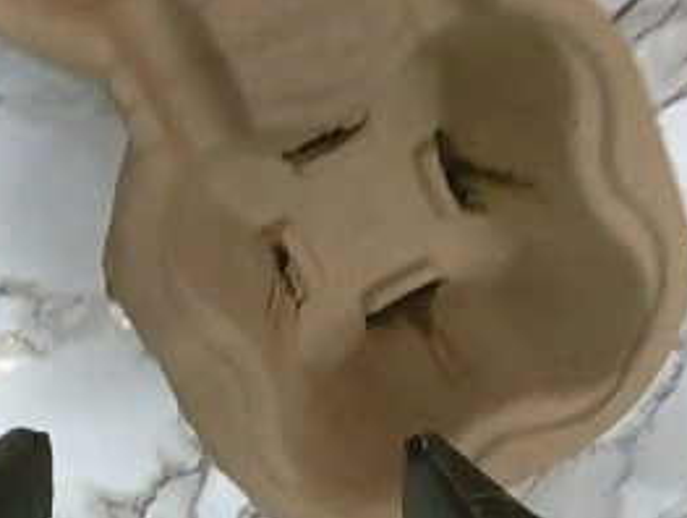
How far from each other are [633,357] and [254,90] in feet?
0.32

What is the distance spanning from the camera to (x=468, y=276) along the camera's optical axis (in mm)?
246

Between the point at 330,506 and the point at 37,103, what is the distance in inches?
4.42

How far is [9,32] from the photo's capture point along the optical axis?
16.7 centimetres

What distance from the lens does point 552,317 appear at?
0.23m

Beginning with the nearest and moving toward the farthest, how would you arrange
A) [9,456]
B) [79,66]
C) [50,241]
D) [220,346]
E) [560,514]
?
[9,456] < [79,66] < [220,346] < [50,241] < [560,514]

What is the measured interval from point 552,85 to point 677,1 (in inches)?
3.34

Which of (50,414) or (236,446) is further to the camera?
(50,414)

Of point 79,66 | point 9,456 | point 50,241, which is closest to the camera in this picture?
point 9,456

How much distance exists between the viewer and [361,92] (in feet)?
0.61

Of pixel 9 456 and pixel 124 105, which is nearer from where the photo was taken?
pixel 9 456

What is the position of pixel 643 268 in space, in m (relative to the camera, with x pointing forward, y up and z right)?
(0.210, -0.002, 0.060)

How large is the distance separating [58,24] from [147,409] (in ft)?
0.40

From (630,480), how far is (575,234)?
12.5 centimetres

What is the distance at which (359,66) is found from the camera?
0.598 ft

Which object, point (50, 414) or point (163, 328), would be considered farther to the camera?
point (50, 414)

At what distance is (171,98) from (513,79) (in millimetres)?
69

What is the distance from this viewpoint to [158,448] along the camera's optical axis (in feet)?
0.88

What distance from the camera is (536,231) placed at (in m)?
0.22

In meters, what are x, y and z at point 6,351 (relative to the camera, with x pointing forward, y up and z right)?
(0.248, -0.023, -0.084)

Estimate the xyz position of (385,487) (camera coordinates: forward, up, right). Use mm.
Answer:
(217, -49, 9)

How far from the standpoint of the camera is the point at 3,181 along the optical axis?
9.29 inches

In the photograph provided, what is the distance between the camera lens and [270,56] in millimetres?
177
